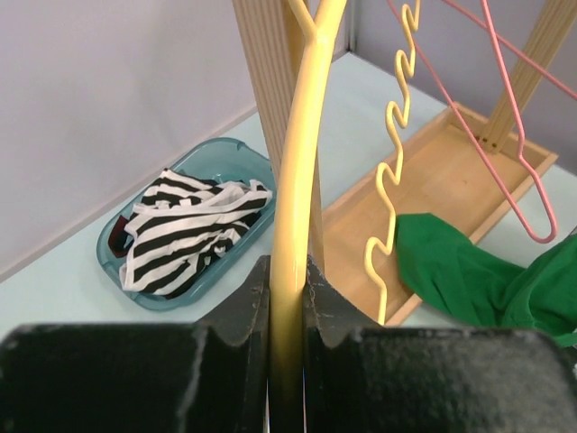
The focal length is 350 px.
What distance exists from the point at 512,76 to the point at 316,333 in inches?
28.75

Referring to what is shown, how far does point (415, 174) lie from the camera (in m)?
0.751

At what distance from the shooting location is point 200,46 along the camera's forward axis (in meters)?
0.737

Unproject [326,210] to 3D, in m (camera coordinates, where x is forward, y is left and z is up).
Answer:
(0.673, -0.067, 0.017)

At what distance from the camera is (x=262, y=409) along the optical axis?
3.29 inches

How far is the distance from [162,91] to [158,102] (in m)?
0.026

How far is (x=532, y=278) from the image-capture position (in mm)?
446

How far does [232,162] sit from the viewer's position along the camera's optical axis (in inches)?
30.53

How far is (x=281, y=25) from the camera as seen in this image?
0.165 m

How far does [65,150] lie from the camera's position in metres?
0.683

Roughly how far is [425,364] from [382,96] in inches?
37.51

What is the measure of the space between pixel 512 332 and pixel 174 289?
62.9 centimetres

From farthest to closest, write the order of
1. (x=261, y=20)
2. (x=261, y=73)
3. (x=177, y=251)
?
(x=177, y=251), (x=261, y=73), (x=261, y=20)

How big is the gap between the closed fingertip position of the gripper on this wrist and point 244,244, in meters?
0.503

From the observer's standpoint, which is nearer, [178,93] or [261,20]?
[261,20]

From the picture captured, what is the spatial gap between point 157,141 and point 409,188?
57.4 cm

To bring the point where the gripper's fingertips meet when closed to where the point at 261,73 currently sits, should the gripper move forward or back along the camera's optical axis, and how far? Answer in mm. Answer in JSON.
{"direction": "forward", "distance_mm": 60}

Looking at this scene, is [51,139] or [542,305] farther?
[51,139]

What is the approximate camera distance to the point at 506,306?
49.9 centimetres

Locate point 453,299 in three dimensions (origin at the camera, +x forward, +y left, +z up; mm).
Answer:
(547, -252, -124)

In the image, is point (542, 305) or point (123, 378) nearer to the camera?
point (123, 378)

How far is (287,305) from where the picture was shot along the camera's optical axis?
0.100 meters

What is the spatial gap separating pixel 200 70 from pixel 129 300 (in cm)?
50.6

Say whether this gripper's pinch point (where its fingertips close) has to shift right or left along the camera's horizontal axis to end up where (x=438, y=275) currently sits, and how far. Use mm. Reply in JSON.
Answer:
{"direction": "right", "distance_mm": 236}

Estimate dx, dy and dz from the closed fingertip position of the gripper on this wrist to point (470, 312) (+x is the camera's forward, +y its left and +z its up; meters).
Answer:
(0.383, -0.274, -0.124)

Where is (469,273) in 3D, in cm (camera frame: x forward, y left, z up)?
(54.9, -27.9, -8.5)

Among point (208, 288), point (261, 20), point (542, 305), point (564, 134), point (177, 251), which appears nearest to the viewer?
point (261, 20)
